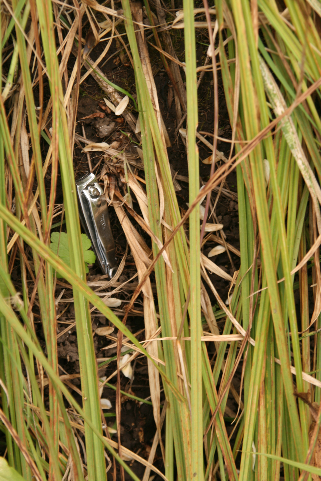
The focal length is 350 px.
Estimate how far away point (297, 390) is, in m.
0.165
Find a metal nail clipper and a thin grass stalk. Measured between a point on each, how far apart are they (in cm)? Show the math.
Metal nail clipper: pixel (97, 222), depth ~ 20.0 cm
Thin grass stalk: pixel (73, 249), depth ~ 16.4 cm
Gap in the image plane ~ 1.5 cm
Depth gap = 20.0 - 16.4 = 3.6 cm
Total distance = sqrt(gap in the image plane**2 + depth gap**2) = sqrt(1.5**2 + 3.6**2) = 3.9 cm
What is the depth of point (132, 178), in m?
0.201
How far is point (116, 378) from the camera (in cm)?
21.2
